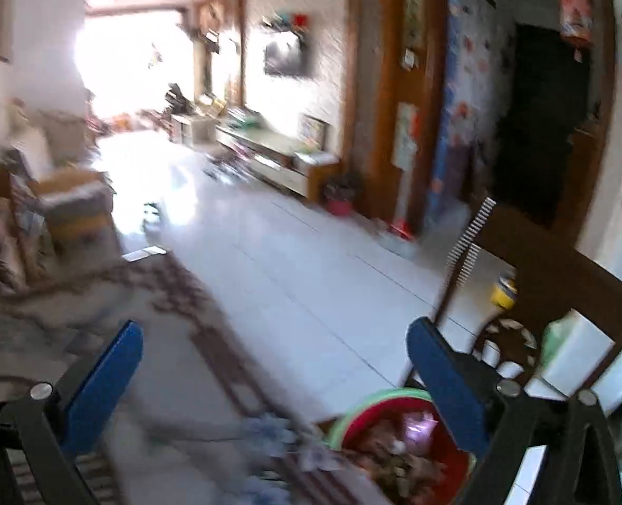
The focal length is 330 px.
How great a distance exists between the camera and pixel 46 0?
1.580 m

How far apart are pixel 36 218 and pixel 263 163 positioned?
2.159 meters

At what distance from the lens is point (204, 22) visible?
3.966 meters

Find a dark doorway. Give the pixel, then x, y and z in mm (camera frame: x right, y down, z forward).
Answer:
(543, 130), at (2642, -1271, 2749)

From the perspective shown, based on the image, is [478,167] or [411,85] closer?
[411,85]

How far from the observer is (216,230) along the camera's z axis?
7.747 ft

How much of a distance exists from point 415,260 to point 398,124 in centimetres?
100.3

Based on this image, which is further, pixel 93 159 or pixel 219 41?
pixel 219 41

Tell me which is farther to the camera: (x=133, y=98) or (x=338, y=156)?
(x=133, y=98)

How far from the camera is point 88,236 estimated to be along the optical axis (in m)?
2.020

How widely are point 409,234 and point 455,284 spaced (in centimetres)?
167.4

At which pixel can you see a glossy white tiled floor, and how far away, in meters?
(289, 278), 1.917 meters

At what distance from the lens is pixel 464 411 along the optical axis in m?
0.078

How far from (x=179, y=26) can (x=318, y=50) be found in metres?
3.496

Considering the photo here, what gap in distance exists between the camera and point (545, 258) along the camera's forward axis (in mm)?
463

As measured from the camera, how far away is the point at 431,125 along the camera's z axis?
81.36 inches

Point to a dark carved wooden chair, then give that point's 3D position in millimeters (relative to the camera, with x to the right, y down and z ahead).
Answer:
[537, 278], at (410, 53, 479)

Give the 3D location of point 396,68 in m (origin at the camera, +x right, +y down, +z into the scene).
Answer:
(0.659, -1.321, 2.041)

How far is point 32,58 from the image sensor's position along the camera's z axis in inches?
73.00

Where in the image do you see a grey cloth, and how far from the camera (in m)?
(173, 362), 0.430 m

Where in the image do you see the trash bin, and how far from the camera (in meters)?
(405, 457), 0.479 meters

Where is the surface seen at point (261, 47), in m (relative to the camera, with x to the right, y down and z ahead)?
(-0.519, -2.367, 3.195)
